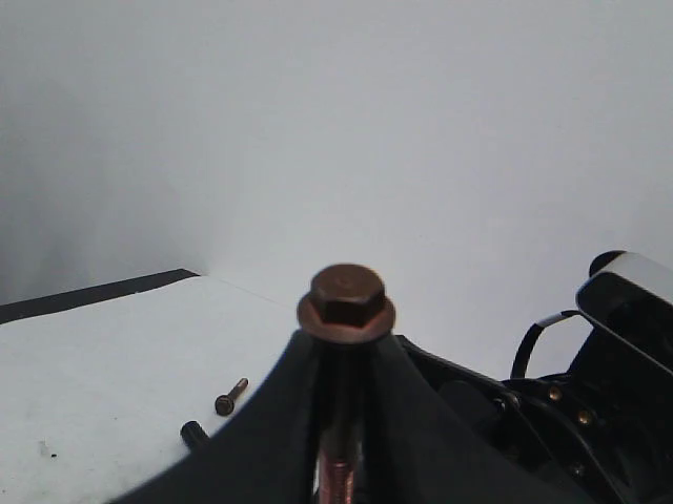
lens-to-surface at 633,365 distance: 20 cm
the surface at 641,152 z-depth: 58 cm
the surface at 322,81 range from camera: 73 cm
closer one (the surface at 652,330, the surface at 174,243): The surface at 652,330
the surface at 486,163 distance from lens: 65 cm
